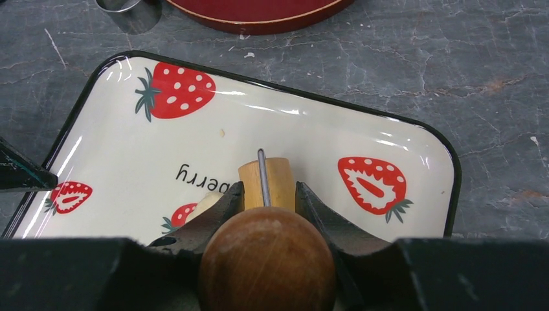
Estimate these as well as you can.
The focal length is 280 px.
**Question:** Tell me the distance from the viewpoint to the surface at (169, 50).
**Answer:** 302 millimetres

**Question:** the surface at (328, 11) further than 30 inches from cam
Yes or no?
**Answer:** no

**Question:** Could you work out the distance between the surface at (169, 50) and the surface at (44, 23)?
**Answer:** 170 millimetres

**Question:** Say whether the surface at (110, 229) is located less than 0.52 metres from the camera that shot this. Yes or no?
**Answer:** yes

